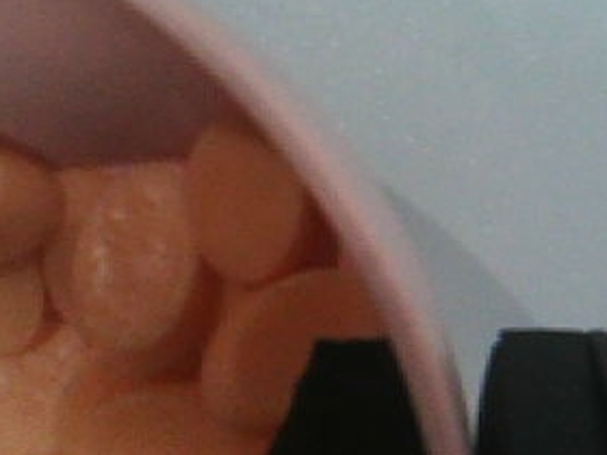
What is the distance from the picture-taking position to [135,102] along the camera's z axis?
13.5cm

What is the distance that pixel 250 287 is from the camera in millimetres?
140

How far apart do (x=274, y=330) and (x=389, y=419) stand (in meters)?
0.041

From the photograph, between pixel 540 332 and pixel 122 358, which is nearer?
pixel 540 332

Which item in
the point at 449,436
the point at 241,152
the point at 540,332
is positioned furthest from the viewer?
the point at 241,152

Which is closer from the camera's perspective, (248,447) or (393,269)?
(393,269)

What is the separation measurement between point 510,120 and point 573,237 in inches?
0.73

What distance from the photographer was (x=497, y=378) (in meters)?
0.101

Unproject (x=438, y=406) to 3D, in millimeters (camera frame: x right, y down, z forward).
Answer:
(11, 15, 89)

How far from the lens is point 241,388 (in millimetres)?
141

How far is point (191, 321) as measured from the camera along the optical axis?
144 millimetres

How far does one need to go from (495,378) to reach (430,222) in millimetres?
53

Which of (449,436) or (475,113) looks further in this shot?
(475,113)

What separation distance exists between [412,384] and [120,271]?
6.4cm

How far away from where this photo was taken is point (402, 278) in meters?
0.117

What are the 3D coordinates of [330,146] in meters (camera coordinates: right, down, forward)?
(0.003, -0.011, 0.139)

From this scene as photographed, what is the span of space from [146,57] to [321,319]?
0.038 meters

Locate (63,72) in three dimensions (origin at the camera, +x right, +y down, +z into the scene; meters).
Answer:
(-0.029, -0.019, 0.133)

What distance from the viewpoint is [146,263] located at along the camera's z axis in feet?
0.474

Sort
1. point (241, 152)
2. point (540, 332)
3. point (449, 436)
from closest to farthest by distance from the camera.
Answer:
point (449, 436)
point (540, 332)
point (241, 152)

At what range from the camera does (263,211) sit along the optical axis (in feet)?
0.443

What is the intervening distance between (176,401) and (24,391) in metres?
0.024

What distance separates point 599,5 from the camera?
0.141m
